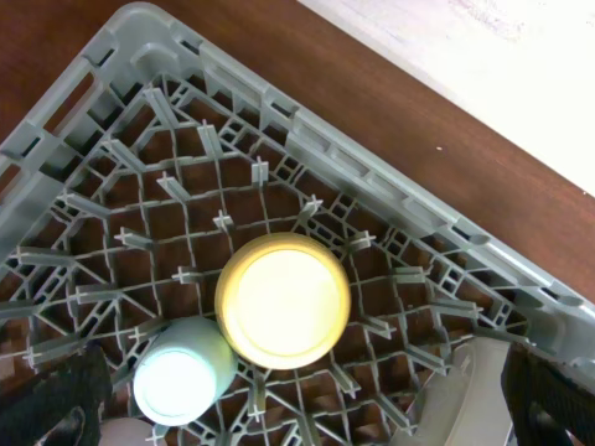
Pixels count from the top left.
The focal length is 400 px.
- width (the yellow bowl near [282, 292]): 10.5 cm
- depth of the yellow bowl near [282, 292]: 31.2 cm
